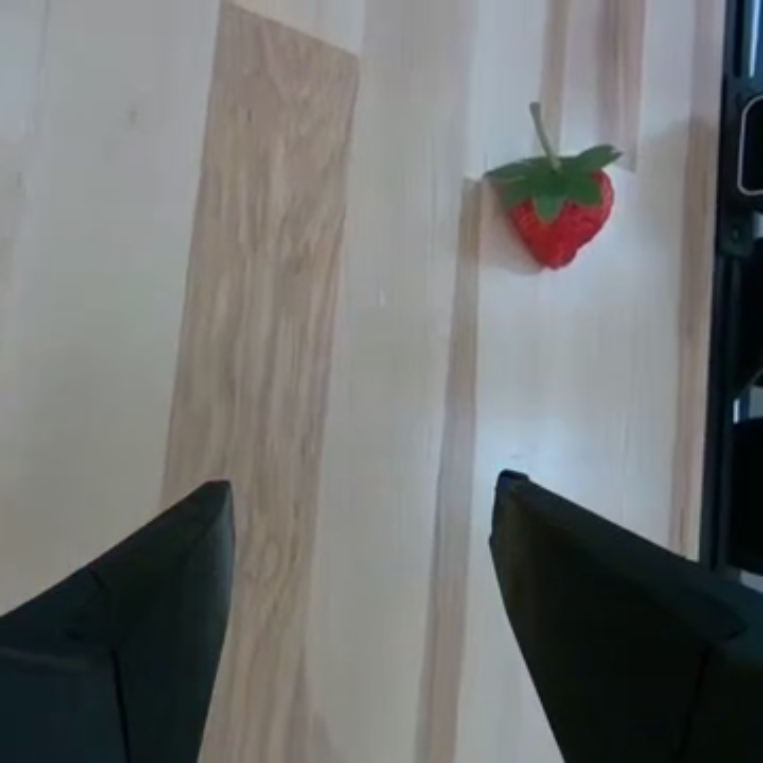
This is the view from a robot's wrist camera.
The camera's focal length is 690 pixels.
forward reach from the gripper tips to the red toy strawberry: 0.127 m
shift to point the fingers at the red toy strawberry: Right 0.071 m, up 0.041 m
